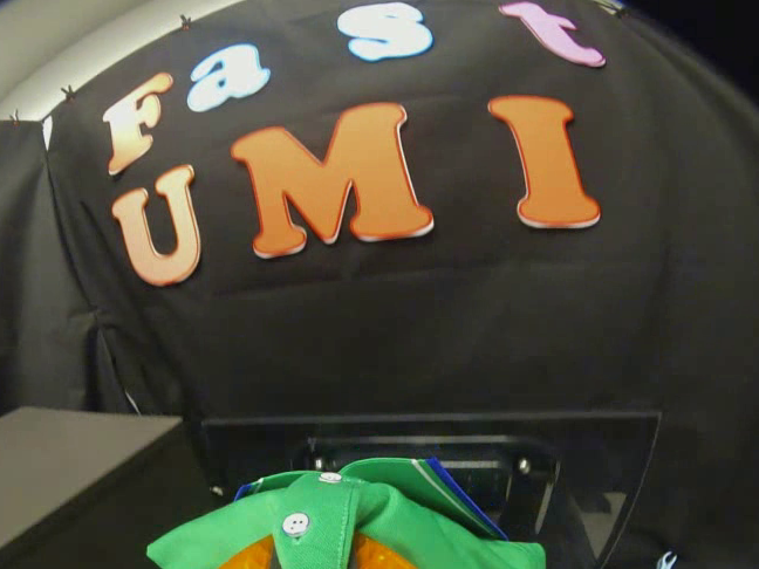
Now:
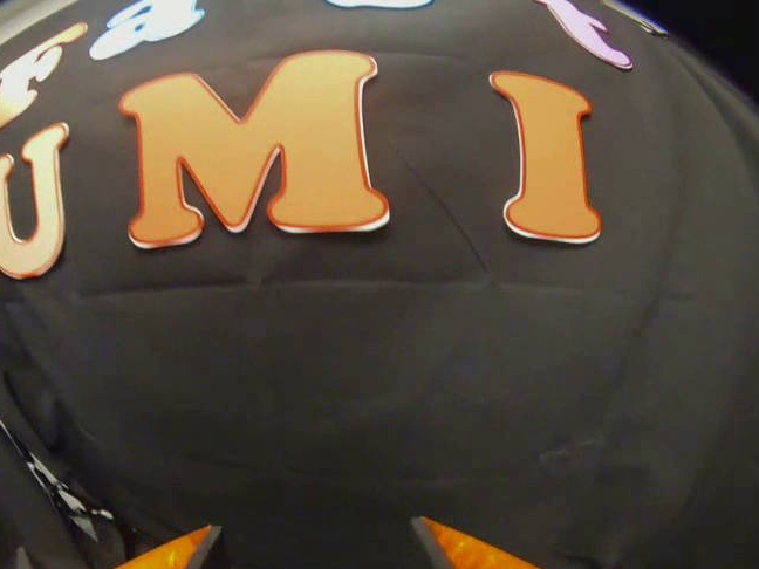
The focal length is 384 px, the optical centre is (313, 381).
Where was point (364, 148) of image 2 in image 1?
[409, 175]
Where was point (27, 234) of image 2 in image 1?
[168, 251]
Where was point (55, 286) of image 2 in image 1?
[192, 289]
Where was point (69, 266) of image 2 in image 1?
[204, 273]
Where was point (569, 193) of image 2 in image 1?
[568, 189]
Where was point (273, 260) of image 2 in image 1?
[357, 260]
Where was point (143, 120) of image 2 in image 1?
[252, 164]
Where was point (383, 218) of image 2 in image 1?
[430, 224]
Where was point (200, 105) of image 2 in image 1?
[292, 153]
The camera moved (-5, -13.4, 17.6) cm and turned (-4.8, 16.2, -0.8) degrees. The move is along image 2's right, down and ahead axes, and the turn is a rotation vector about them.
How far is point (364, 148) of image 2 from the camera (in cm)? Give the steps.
In image 1: (409, 175)
Lens distortion: too large to triangulate
Depth by eye ≈ 40.0 cm
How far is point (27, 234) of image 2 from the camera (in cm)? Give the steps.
In image 1: (168, 251)
Lens distortion: too large to triangulate
Depth by eye ≈ 53.4 cm
